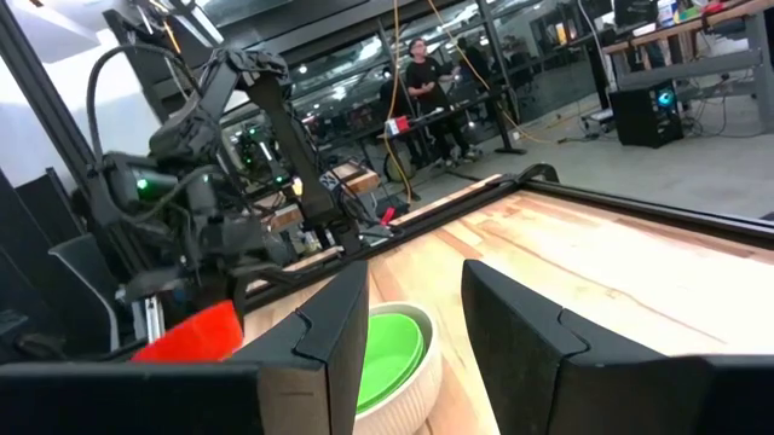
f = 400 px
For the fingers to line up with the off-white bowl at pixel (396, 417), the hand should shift 0.4 cm to the left.
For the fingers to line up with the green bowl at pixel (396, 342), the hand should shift 0.2 cm to the left.
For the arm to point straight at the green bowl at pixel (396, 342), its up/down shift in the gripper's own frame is 18.5 cm down.
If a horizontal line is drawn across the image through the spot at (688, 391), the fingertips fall above it.
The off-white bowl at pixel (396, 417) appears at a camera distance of 29.1 cm.
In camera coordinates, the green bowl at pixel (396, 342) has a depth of 37.0 cm.
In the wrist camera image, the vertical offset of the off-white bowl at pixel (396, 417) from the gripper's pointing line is 18.5 cm down.
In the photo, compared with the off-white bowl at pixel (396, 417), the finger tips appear higher.
